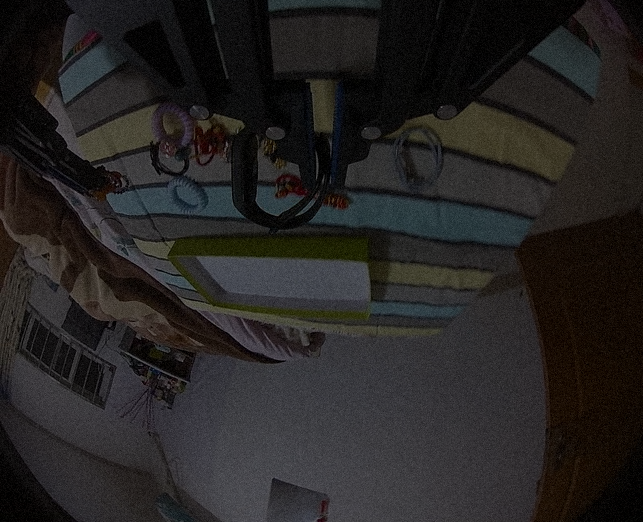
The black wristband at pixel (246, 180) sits 0.13 metres from the camera.
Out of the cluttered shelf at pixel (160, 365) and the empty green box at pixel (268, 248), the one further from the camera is the cluttered shelf.
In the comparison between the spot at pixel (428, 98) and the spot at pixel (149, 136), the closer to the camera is the spot at pixel (428, 98).
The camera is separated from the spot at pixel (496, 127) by 0.14 metres.
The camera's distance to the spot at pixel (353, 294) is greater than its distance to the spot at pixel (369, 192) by 0.14 metres.
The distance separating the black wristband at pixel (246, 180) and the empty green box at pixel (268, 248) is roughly 0.15 metres.
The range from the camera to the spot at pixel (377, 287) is 0.34 metres.
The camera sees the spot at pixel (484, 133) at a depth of 0.15 metres.
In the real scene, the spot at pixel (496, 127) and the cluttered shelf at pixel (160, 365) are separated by 2.80 metres, point to point.
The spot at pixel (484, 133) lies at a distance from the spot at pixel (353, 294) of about 0.28 metres.
